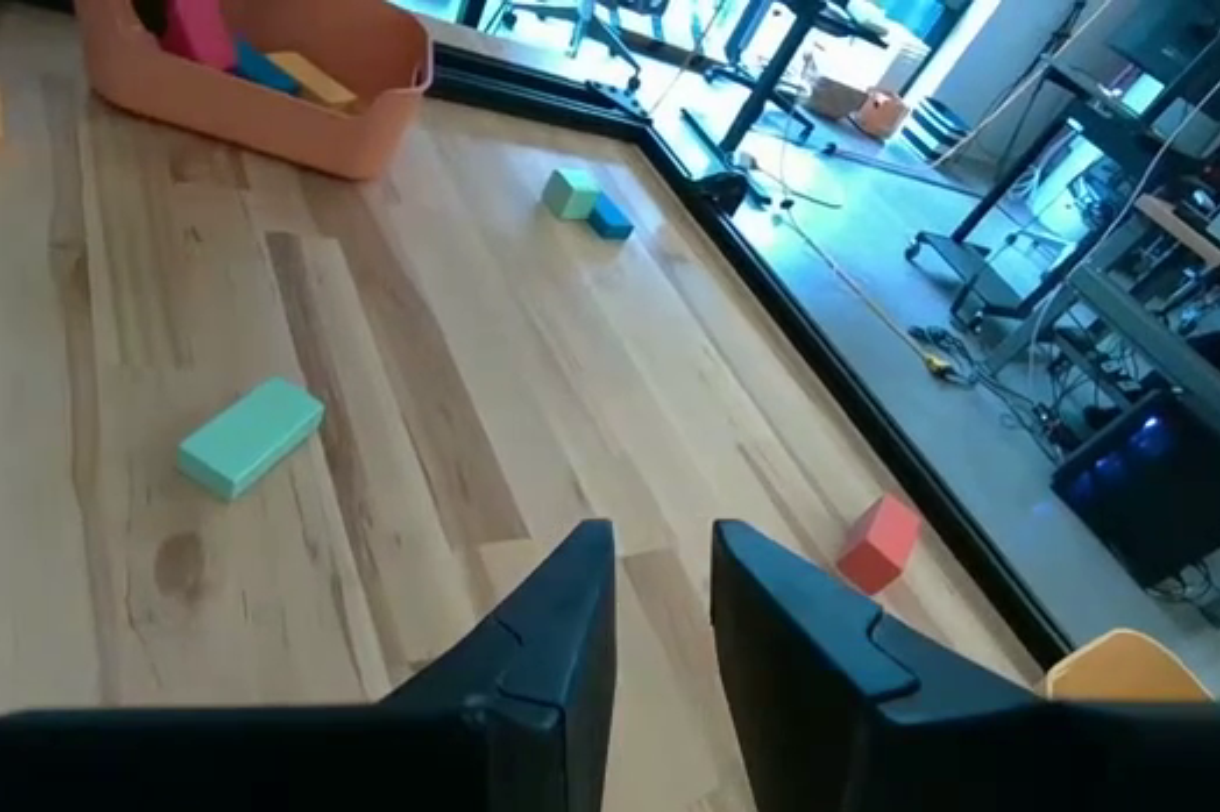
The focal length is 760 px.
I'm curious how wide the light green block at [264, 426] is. Maybe 0.032 m.
